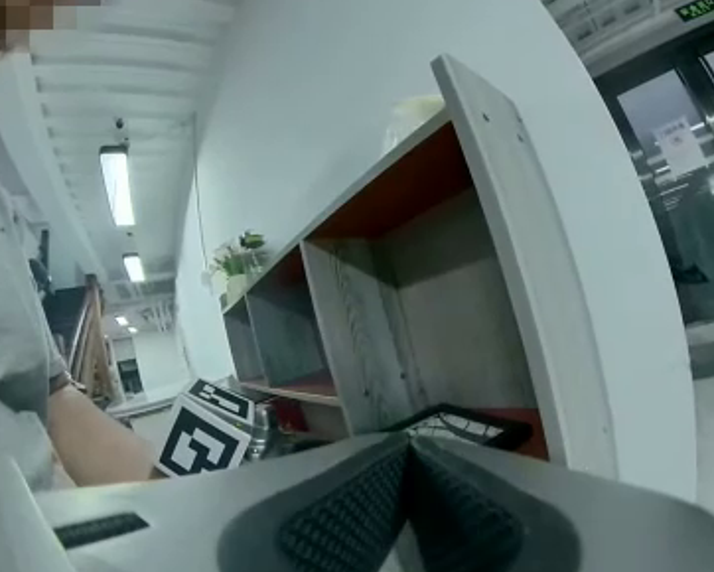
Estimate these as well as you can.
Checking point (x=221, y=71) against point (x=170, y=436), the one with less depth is point (x=170, y=436).
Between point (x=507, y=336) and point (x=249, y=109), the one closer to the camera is point (x=507, y=336).
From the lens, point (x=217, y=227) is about 54.0 in away.
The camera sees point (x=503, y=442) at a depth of 8.4 in.
